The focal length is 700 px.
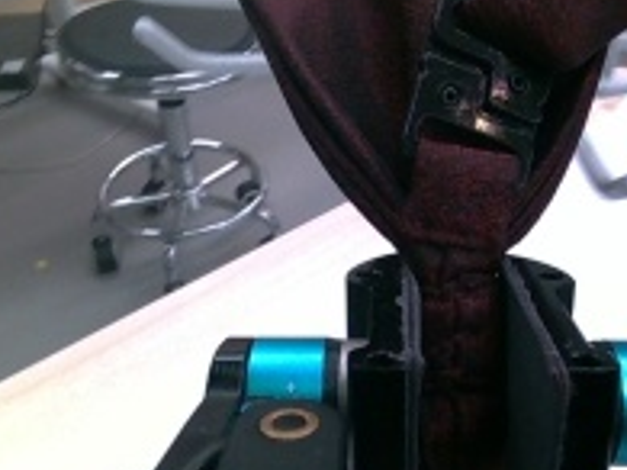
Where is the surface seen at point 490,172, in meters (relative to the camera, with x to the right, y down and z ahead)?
(0.025, -0.009, 0.096)

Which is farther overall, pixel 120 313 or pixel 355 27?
pixel 120 313

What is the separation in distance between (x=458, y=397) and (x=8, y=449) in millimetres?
306

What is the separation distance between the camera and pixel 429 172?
0.318 ft

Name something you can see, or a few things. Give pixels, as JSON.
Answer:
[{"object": "tie", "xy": [477, 91]}]

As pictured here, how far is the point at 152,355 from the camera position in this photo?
388 mm

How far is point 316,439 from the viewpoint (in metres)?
0.068

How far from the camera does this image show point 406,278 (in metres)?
0.100

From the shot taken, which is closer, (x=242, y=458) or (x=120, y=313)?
(x=242, y=458)

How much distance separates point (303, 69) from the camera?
0.105 meters

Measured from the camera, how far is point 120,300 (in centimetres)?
138.8

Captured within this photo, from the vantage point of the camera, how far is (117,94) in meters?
1.090

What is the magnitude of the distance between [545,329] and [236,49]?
1.104m

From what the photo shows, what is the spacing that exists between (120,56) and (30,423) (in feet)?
2.797

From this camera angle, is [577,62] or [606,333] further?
[606,333]

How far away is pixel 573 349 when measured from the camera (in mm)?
78

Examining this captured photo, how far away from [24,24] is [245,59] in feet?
4.915

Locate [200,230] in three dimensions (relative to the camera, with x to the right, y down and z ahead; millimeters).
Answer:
(-227, -8, 1480)
